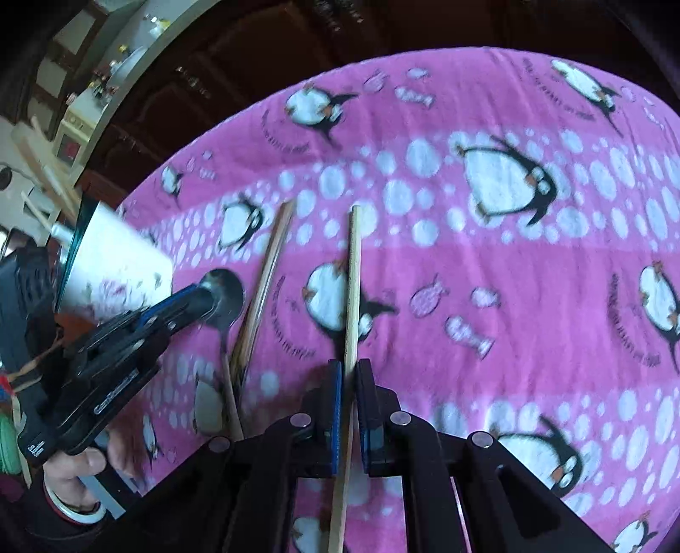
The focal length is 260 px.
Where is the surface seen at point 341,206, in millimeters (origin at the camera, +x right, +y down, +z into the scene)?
(-1, -59, 154)

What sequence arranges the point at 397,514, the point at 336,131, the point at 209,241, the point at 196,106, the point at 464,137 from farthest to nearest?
the point at 196,106 → the point at 209,241 → the point at 336,131 → the point at 464,137 → the point at 397,514

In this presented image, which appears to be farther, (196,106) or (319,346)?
(196,106)

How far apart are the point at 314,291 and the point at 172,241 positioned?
211 millimetres

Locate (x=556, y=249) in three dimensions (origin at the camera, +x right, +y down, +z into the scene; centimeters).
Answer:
(10.4, -2.5, 9.4)

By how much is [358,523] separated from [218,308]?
0.157m

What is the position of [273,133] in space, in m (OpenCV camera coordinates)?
(-0.053, -0.127, 0.164)

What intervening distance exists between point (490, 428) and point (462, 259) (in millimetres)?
79

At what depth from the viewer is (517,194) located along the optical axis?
0.105 m

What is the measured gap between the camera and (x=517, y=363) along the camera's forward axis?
0.305ft

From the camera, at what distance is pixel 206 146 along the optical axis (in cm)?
19.4

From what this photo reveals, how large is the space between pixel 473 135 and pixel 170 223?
306 mm

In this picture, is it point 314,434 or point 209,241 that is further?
point 209,241

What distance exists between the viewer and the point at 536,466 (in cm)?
7.2

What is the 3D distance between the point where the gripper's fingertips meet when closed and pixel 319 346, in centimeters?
2.0

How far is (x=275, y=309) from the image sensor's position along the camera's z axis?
154 mm

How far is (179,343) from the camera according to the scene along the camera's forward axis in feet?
0.620

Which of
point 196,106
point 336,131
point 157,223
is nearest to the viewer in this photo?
point 336,131

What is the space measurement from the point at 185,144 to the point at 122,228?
755 millimetres

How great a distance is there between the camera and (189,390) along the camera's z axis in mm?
168

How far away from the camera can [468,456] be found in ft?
0.200

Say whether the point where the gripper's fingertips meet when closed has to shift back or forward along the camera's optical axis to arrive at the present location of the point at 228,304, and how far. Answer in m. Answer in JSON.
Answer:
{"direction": "forward", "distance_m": 0.037}

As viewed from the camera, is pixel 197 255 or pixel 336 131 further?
pixel 197 255

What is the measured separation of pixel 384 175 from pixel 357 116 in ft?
0.153

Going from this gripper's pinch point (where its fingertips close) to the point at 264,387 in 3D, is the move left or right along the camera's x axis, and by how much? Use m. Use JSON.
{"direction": "left", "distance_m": 0.046}

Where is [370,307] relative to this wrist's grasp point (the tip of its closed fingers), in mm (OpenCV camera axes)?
(13, -34, 1)

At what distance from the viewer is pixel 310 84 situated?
0.142m
